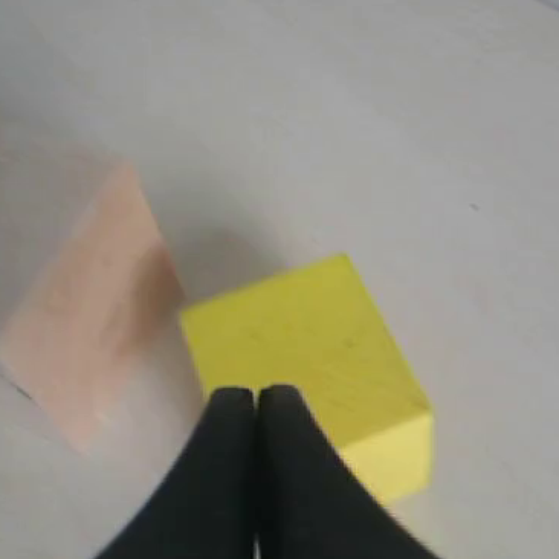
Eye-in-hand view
If every pixel's x is replaced by image width minus x, does the small wooden cube at 12,239 then sit to the left or right of the yellow cube at 304,327? Answer: right
If this image had been mistakenly mirrored left-to-right, on which side of the yellow cube at 304,327 would the small wooden cube at 12,239 appear, right or left? Answer: right
To drag a selection box from the center of the yellow cube at 304,327 to the center of the small wooden cube at 12,239 in top-origin pixel coordinates, would the y displacement be positive or negative? Answer: negative
